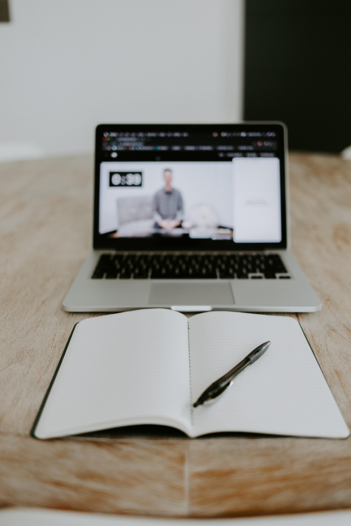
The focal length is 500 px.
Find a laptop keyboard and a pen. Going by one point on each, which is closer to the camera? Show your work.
Laptop keyboard: at (189, 266), depth ≈ 74.2 cm
Pen: at (230, 376), depth ≈ 51.6 cm
Compare the depths: 51.6 < 74.2
Answer: pen
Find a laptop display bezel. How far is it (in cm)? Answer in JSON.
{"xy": [161, 156], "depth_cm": 78.9}
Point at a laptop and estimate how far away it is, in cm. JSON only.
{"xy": [191, 221], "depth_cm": 79.1}
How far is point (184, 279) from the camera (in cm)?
71.2
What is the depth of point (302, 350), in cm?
56.6
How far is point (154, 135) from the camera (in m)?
0.79
